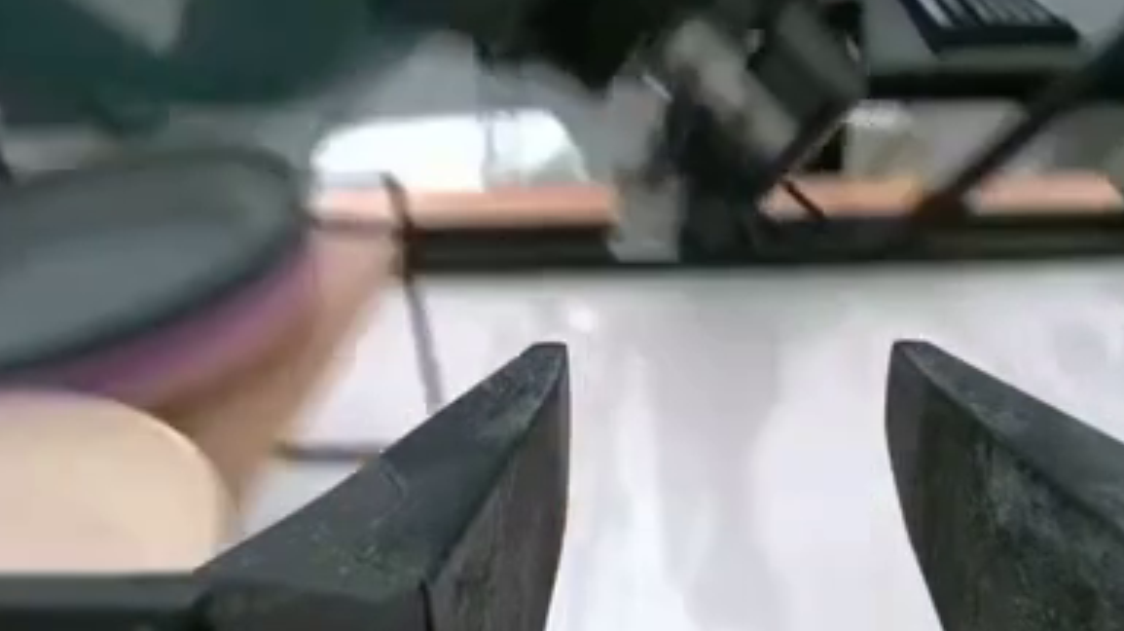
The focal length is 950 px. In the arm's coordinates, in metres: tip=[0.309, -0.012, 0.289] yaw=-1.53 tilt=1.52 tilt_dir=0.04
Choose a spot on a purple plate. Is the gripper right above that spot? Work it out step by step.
Purple plate: pixel (217, 337)
Spot straight below the gripper: below the image
Gap right in the image ≈ -0.173 m
Gap up in the image ≈ 0.207 m
Image right, in the arm's axes = (cos(yaw), sin(yaw)) = (cos(-1.53), sin(-1.53)) = (0.041, -0.999)
Image up, in the arm's axes = (-sin(yaw), cos(yaw)) = (0.999, 0.041)
Move = gap right · image right + gap up · image up = -0.173 · (0.041, -0.999) + 0.207 · (0.999, 0.041) = (0.200, 0.181) m
Target = tip + move = (0.309, -0.012) + (0.200, 0.181) = (0.509, 0.169) m
Length of the move = √(0.200² + 0.181²) = 0.270 m
Lined up (within 0.02 m)? 0.270 ≥ 0.02, so no
